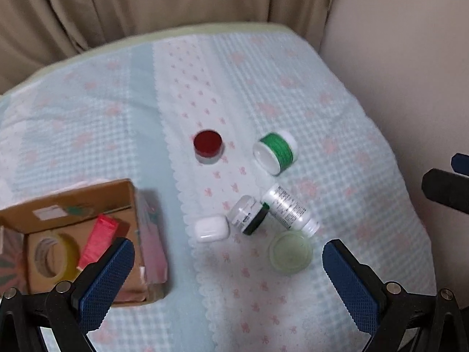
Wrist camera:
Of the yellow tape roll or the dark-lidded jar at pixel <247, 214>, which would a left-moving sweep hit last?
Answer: The yellow tape roll
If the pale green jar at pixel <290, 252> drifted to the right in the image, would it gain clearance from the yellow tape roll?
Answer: Yes
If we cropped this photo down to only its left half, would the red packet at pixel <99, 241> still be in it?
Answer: Yes
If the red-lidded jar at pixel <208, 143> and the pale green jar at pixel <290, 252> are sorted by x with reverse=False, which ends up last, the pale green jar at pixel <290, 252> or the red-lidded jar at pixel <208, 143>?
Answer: The pale green jar
